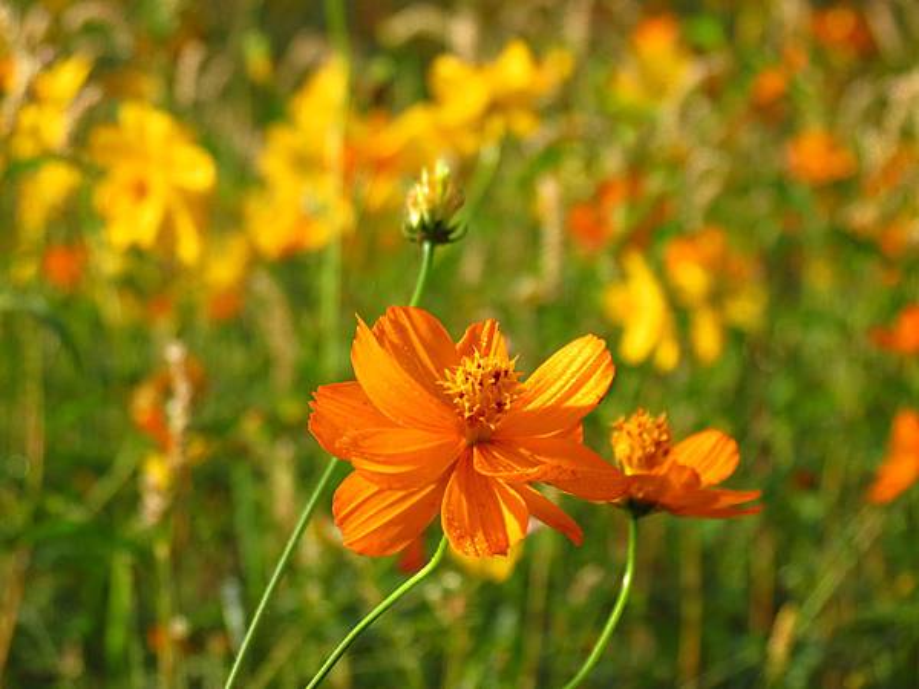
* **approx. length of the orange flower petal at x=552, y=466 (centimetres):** 2.5
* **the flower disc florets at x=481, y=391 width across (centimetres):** 1.3
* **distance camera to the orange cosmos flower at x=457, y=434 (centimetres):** 31.2
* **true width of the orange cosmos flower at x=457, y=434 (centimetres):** 4.4
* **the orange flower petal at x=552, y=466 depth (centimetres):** 28.8
